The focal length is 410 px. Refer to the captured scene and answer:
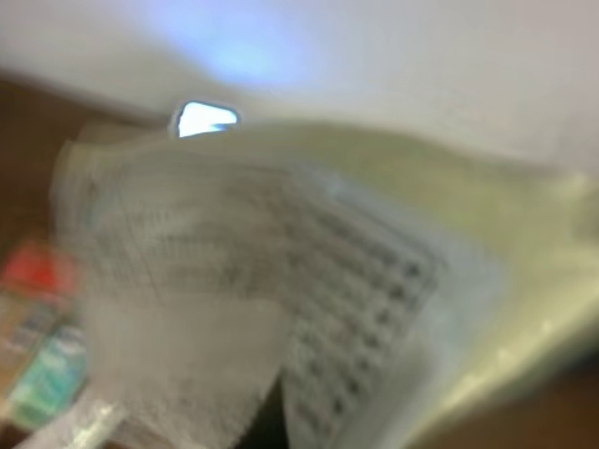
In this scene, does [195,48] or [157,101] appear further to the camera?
[157,101]

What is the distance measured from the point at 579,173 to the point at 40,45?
2.412ft

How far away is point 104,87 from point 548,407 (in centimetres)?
72.9

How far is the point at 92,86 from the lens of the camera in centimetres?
61.3

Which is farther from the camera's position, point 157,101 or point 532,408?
point 157,101

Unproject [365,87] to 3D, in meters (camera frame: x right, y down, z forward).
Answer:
(0.077, -0.159, 0.466)

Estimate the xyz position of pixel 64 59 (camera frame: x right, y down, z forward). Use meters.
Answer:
(-0.335, -0.237, 0.593)

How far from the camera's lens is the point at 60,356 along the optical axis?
1.316ft

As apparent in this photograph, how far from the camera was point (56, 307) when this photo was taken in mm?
421

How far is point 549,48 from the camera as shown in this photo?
1.169 feet

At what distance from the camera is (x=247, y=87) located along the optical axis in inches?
20.74

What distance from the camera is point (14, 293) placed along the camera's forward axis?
0.42m

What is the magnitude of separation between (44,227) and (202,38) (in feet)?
0.96

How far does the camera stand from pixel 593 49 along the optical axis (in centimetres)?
34.3

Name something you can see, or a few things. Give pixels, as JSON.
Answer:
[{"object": "blurred packet", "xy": [338, 250]}]

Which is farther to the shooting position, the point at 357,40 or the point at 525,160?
the point at 525,160

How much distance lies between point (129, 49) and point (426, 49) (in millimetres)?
380

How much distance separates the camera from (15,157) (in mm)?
539
